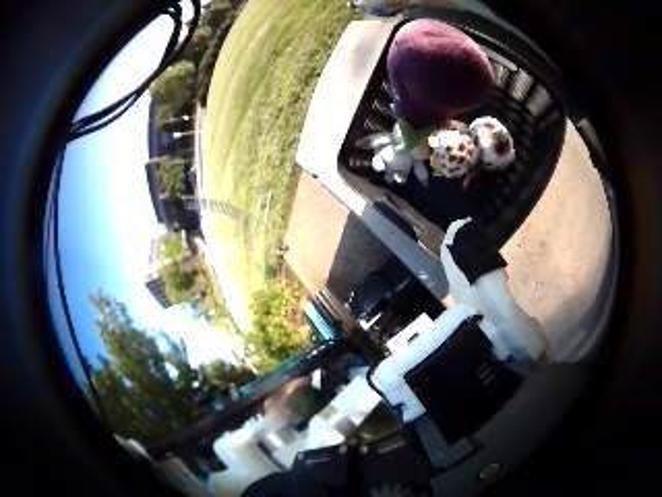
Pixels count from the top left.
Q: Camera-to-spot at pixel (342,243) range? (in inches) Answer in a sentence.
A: I'd say 51.4 inches.
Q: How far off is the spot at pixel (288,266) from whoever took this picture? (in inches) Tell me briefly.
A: 86.0 inches or so.
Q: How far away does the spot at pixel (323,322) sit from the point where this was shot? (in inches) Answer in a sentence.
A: The depth is 16.5 inches.
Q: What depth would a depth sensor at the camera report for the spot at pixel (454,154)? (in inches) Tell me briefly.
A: Maybe 6.9 inches.
